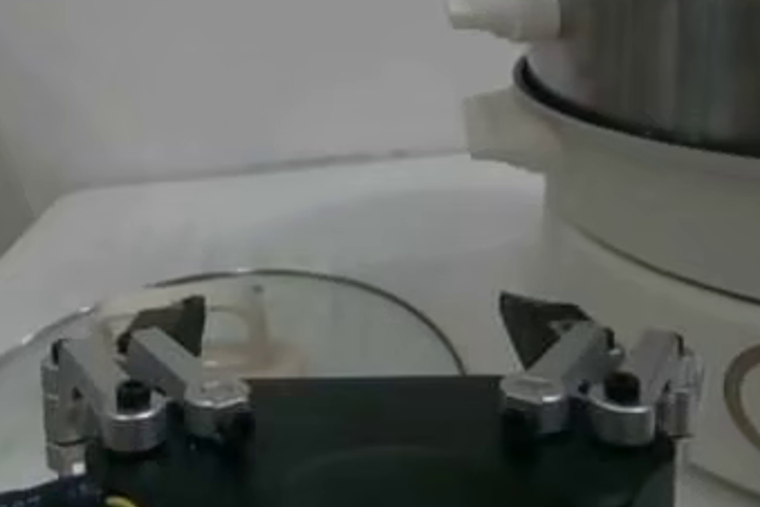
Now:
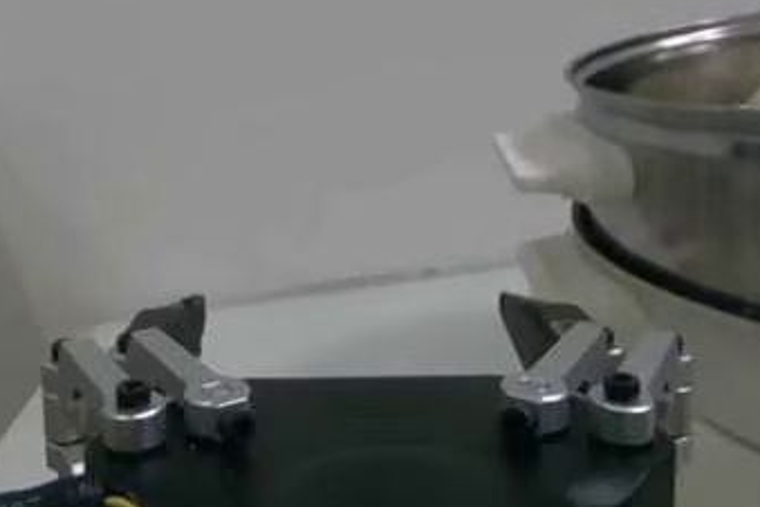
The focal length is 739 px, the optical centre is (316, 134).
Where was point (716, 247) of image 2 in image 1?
[625, 75]
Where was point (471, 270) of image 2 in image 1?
[436, 153]
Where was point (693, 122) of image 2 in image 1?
out of view
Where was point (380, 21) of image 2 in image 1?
out of view
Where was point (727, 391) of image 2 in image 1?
[628, 215]
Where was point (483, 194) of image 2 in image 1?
[454, 80]
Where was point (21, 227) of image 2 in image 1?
[4, 94]
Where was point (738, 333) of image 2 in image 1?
[638, 155]
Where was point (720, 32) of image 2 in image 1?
out of view
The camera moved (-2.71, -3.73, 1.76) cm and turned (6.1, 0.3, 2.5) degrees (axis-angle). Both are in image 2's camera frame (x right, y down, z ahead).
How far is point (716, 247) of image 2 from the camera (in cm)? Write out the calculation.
Same point in image 1: (625, 75)
Lens distortion: small
Without the rotation = (625, 75) rotated by (-6.1, -0.3, -2.5) degrees = (618, 141)
Disparity in y = 141 - 247 = -106 px
Pixels from centre = 141 - 134 = 7 px
Depth = (focal length * move down - pixels from centre * move ahead) / disparity = (739 * (-3.73) - 7 * 1.76) / (-106) = (-2756.47 - 12.32) / (-106) = -2768.79 / (-106) = 26.1 cm
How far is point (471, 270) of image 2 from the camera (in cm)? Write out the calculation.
Same point in image 1: (436, 153)
Lens distortion: small
Without the rotation = (436, 153) rotated by (-6.1, -0.3, -2.5) degrees = (435, 227)
Disparity in y = 227 - 270 = -43 px
Pixels from centre = 227 - 134 = 93 px
Depth = (focal length * move down - pixels from centre * move ahead) / disparity = (739 * (-3.73) - 93 * 1.76) / (-43) = (-2756.47 - 163.68) / (-43) = -2920.15 / (-43) = 67.9 cm
